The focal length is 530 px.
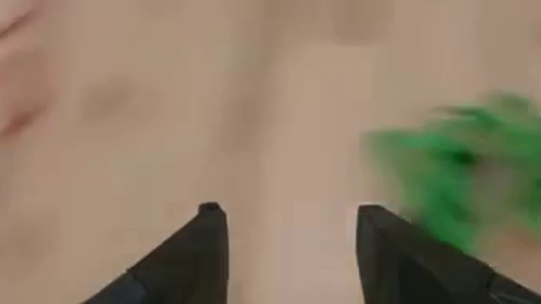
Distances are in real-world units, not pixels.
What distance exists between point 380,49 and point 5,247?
0.645ft

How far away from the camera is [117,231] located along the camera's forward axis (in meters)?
0.227

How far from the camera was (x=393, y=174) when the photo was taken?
24.5 centimetres

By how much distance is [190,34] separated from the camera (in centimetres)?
25.8

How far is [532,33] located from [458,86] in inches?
2.08

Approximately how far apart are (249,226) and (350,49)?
10.1cm

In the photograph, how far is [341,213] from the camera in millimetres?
237

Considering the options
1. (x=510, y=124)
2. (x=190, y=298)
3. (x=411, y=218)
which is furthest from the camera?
(x=510, y=124)

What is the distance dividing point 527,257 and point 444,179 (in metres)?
0.052

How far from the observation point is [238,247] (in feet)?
0.752

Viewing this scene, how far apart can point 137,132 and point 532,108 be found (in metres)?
0.190

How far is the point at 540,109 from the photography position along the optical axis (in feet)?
0.855

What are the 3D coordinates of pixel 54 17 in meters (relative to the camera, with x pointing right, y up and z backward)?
(-0.108, 0.067, -0.255)

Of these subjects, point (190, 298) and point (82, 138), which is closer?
point (190, 298)

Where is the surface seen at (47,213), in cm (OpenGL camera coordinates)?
(-9.8, -2.7, -22.6)

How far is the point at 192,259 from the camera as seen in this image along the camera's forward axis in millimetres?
79

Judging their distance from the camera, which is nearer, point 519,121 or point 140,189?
point 140,189

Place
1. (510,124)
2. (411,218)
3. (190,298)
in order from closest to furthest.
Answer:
(190,298) < (411,218) < (510,124)

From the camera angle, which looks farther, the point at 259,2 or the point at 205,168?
the point at 259,2

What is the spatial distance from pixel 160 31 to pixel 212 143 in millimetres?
64

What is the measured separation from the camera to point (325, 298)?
0.226 m

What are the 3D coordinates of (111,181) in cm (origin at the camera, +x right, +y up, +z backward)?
(-7.1, -1.3, -23.3)

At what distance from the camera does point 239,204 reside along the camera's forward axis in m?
0.235
